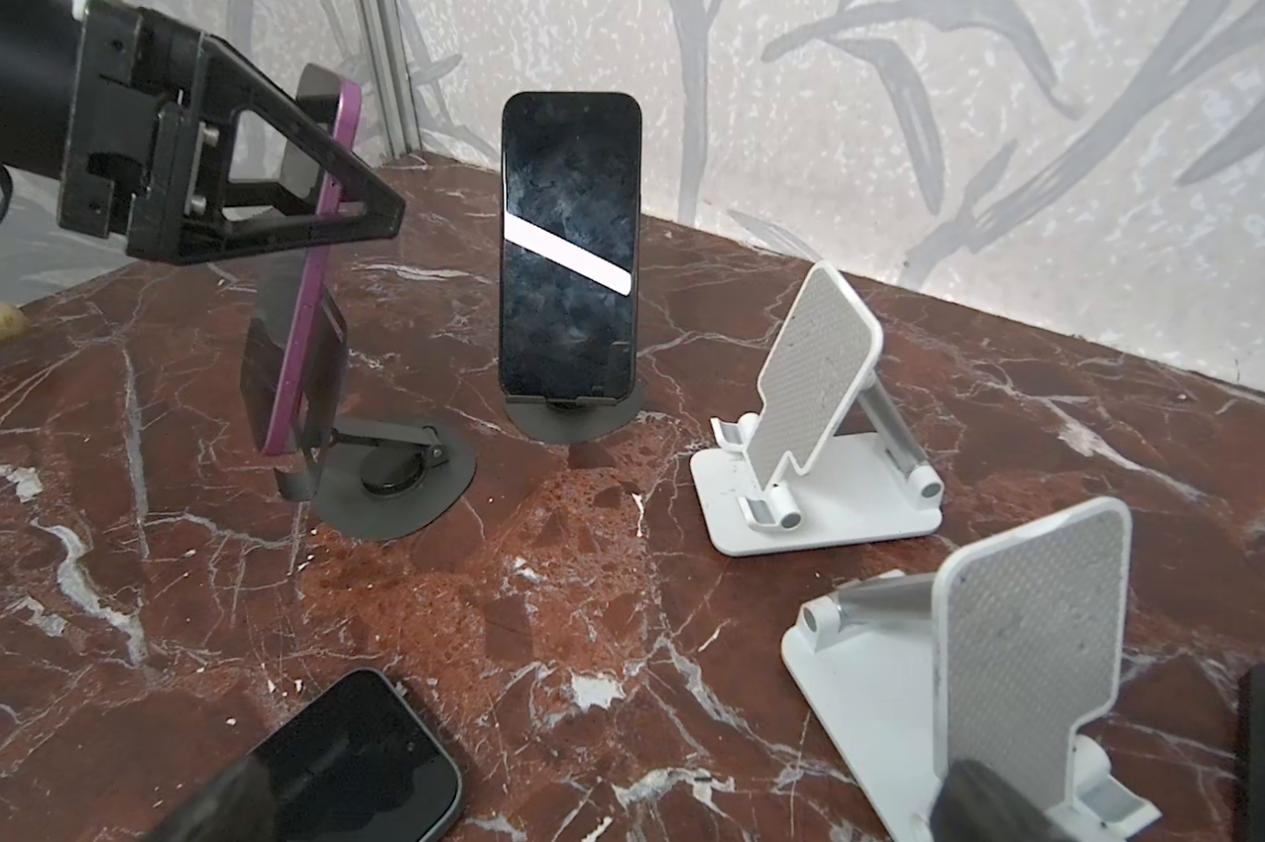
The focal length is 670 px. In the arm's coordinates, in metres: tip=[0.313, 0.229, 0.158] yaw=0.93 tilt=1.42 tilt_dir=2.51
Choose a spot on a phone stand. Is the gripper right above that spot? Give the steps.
Phone stand: pixel (390, 476)
Going straight down, the gripper lands: below the image
Offset right in the image ≈ -0.119 m
Offset up in the image ≈ 0.220 m
Image right, in the arm's axes = (cos(yaw), sin(yaw)) = (cos(0.93), sin(0.93)) = (0.598, 0.802)
Image up, in the arm's axes = (-sin(yaw), cos(yaw)) = (-0.802, 0.598)
Move = offset right * image right + offset up * image up = -0.119 * (0.598, 0.802) + 0.220 * (-0.802, 0.598) = (-0.248, 0.036) m
New position = tip + move = (0.313, 0.229) + (-0.248, 0.036) = (0.065, 0.265) m
Length of the move = sqrt((-0.248)^2 + 0.036^2) = 0.251 m
Lined up (within 0.02 m)? 0.251 >= 0.02, so no
